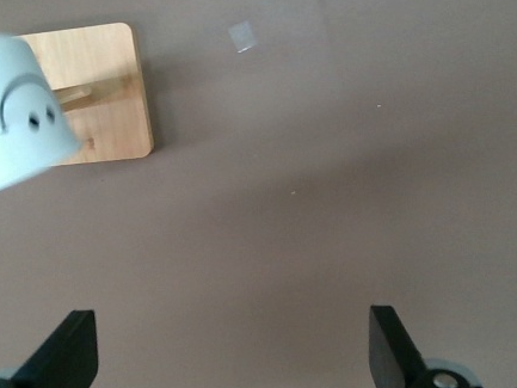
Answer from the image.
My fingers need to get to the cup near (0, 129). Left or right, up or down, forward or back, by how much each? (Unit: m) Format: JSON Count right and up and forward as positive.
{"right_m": -0.15, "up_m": 0.06, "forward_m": 0.12}

